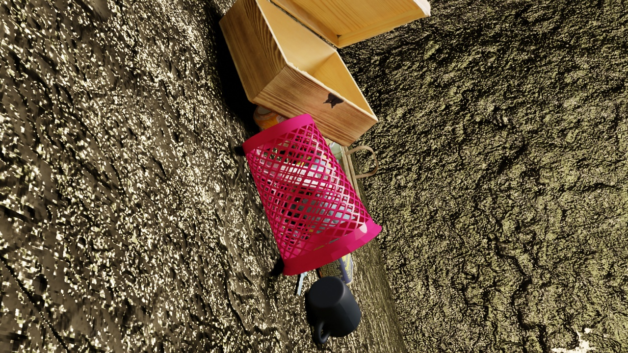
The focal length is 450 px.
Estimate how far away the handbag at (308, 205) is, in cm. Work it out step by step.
Opposite edges: (314, 163), (314, 234)
Real span ≈ 15.1 cm
Span in the image = 234 - 163 = 71 px
Depth = focal length × real span / span in the image = 450 × 15.1 / 71 = 95.7 cm
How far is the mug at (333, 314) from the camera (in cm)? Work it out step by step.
Opposite edges: (320, 278), (342, 336)
Real span ≈ 12.0 cm
Span in the image = √((342 - 320)² + (336 - 278)²) = 62 px
Depth = focal length × real span / span in the image = 450 × 12.0 / 62 = 87.1 cm
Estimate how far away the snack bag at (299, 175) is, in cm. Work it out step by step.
Opposite edges: (263, 164), (338, 177)
Real span ≈ 14.7 cm
Span in the image = √((338 - 263)² + (177 - 164)²) = 76 px
Depth = focal length × real span / span in the image = 450 × 14.7 / 76 = 87.0 cm
